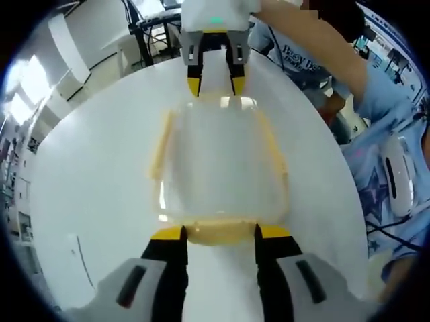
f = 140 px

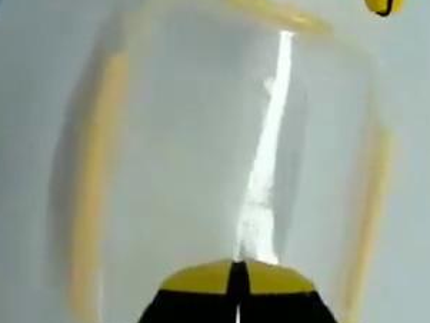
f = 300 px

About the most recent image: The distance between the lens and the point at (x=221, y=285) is 9 centimetres.
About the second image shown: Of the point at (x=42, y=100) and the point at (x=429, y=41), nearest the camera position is the point at (x=42, y=100).
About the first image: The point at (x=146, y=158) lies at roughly 21 centimetres from the camera.
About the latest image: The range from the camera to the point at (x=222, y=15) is 20 centimetres.
